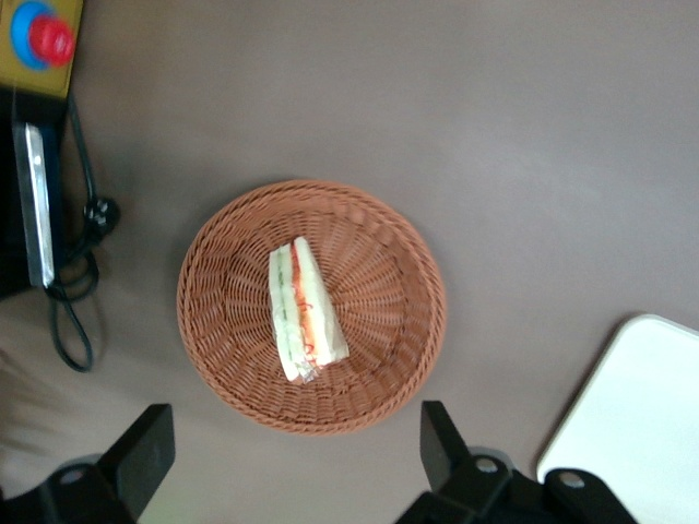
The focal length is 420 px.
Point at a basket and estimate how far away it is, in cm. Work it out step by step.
Location: (379, 272)
Opposite edges: (177, 307), (445, 307)
Span in the image = 445 - 177 = 268 px
True span: about 29.3 cm
Distance = focal length * true span / span in the image = 420 * 29.3 / 268 = 45.9 cm
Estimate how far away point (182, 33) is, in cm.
45.3
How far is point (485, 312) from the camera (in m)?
0.51
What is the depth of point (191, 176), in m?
0.49
